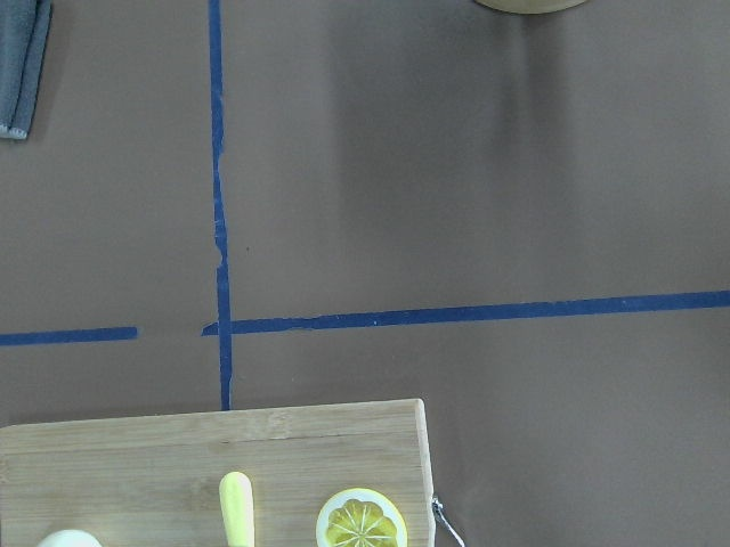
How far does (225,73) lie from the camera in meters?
0.404

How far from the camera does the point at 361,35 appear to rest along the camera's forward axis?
15.11 inches

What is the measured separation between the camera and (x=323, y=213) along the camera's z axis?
1.252ft

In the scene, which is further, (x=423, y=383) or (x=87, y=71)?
(x=87, y=71)

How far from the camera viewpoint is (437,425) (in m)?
0.357

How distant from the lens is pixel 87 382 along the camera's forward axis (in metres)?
0.413

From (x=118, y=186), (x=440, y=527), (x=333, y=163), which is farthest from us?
(x=118, y=186)

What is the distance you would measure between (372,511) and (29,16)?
0.471m

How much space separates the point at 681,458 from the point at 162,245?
387 millimetres

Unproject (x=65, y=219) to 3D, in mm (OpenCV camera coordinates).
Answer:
(-243, -42, 425)

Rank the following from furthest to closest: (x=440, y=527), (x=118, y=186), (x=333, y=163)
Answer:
(x=118, y=186), (x=333, y=163), (x=440, y=527)

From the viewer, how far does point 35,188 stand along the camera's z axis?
1.419 ft

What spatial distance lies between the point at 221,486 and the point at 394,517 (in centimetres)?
11.9

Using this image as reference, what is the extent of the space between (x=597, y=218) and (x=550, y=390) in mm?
117

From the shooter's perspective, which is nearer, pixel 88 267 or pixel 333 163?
pixel 333 163

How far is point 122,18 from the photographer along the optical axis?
0.425 m

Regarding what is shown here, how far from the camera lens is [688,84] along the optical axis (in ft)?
1.109

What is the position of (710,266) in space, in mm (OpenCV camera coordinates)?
(215, -4, 330)

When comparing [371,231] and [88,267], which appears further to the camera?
[88,267]

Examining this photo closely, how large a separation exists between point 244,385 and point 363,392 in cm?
8.9

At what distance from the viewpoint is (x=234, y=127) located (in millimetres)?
400

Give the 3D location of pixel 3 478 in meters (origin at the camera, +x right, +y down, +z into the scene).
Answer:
(-0.279, 0.159, 0.403)
